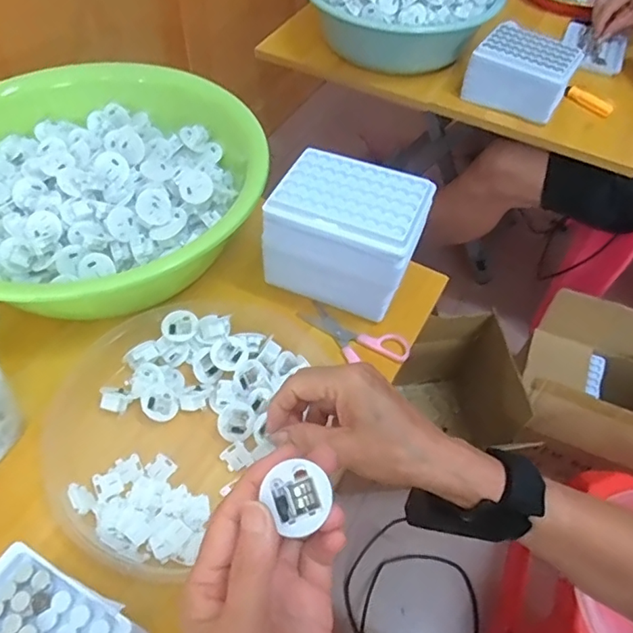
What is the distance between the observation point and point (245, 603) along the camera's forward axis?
8.43 inches

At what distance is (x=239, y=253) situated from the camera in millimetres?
575

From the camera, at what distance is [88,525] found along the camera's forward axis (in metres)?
0.405

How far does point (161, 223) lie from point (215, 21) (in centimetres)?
76.4

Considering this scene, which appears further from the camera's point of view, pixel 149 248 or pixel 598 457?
pixel 598 457

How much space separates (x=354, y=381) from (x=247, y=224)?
0.290 m

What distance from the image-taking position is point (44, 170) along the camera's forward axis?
532mm

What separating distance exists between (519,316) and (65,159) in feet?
3.241

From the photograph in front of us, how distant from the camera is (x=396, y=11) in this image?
2.293ft

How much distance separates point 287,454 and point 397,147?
1.283 metres

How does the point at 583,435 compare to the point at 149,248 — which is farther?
the point at 583,435

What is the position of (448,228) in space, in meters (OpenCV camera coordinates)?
(0.270, -0.179, 1.087)

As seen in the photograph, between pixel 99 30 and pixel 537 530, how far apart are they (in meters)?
0.920

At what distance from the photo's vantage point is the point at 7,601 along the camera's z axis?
1.059 feet

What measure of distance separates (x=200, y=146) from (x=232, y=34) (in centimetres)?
68.7

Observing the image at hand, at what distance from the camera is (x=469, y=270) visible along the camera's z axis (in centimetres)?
120.8

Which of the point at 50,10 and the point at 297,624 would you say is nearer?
the point at 297,624

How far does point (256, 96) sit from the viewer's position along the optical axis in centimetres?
128.2

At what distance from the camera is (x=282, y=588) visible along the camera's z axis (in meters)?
0.248

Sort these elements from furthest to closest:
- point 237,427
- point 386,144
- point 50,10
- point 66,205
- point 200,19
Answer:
point 386,144 → point 200,19 → point 50,10 → point 66,205 → point 237,427

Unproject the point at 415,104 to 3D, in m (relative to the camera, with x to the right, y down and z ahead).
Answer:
(0.143, -0.306, 0.771)

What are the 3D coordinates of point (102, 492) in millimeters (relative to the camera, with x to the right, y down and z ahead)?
(-168, 138, 419)

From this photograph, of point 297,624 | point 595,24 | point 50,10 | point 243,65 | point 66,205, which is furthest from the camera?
point 243,65
